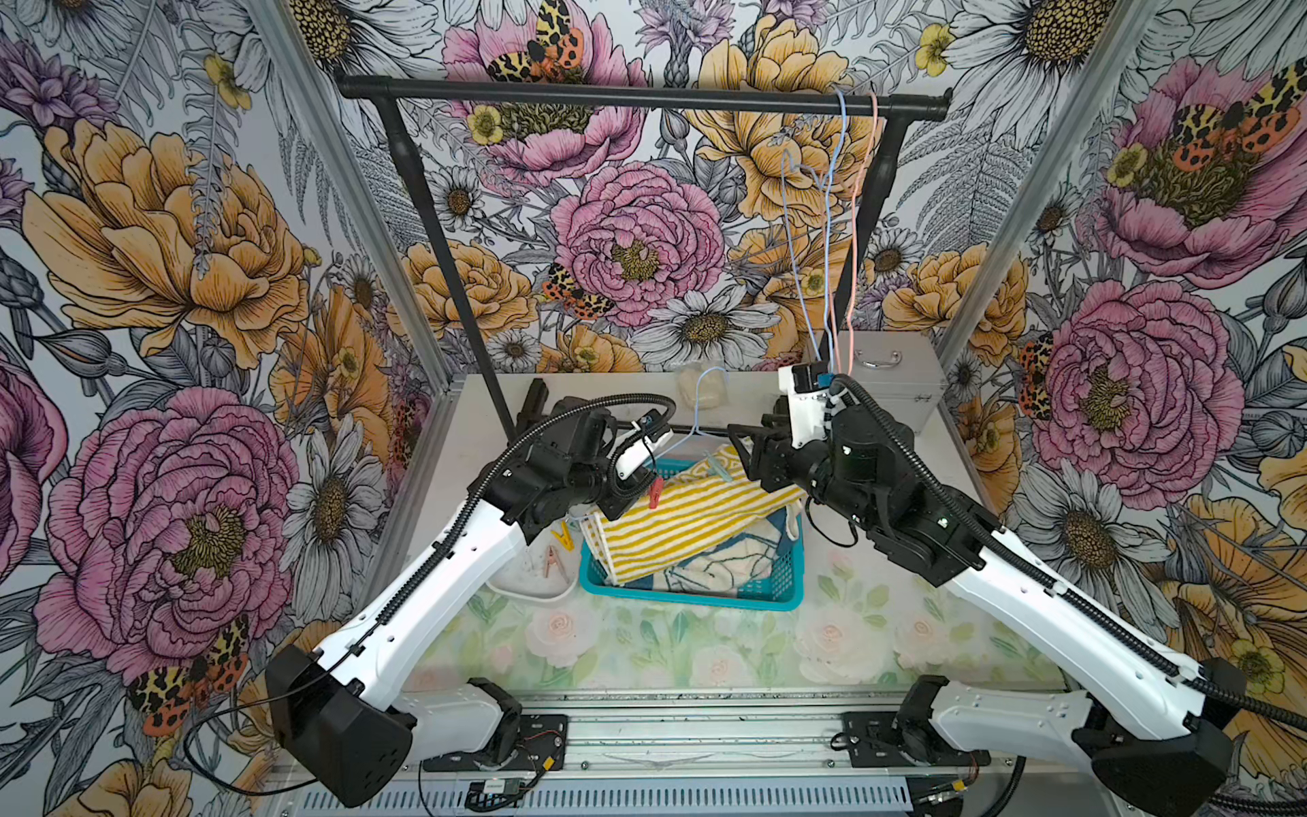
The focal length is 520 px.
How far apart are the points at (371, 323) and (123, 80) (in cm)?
48.0
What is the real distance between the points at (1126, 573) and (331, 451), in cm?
125.8
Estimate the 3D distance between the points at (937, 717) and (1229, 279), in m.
0.635
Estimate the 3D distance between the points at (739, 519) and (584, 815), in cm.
46.1
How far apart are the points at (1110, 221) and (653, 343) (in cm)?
82.9
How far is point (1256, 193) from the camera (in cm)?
59.0
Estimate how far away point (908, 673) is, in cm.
82.3
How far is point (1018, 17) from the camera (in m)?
0.748
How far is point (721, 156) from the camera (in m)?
0.890
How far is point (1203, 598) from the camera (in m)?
0.653
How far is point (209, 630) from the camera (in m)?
0.635
